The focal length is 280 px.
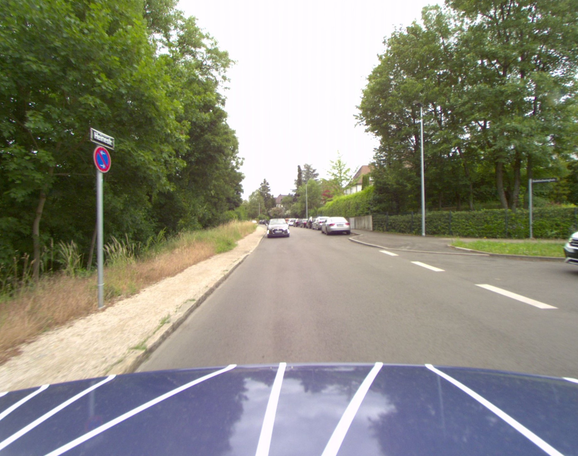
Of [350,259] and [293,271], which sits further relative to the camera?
[350,259]

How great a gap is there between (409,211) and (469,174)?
4837 millimetres

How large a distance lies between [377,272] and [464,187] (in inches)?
599

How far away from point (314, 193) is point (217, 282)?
51422mm

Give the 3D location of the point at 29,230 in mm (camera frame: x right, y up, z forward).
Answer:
(-7259, -75, 7817)

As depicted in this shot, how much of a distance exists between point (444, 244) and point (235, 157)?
2131cm

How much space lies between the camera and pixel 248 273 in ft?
28.3

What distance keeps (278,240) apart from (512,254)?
43.1 feet

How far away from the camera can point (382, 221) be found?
70.9ft

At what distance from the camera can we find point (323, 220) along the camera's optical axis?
1168 inches

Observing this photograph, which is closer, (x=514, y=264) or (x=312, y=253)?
(x=514, y=264)

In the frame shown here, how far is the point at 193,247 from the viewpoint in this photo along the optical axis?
12.6 m

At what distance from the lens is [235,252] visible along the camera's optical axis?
13.8 metres

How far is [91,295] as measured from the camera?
5.04m

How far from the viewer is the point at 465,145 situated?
17.3m

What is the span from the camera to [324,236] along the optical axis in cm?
2222

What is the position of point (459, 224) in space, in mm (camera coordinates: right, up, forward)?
(9448, 218, 15988)

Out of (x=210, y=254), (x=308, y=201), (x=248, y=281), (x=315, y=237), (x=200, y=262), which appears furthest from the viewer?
(x=308, y=201)

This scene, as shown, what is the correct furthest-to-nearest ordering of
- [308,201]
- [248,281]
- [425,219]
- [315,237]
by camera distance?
1. [308,201]
2. [315,237]
3. [425,219]
4. [248,281]

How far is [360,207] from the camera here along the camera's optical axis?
2627 cm

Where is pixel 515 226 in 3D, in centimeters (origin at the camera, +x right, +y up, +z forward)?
(1136, 9, 1457)

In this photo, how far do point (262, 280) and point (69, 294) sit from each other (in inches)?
164

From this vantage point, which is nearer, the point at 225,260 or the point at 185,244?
the point at 225,260
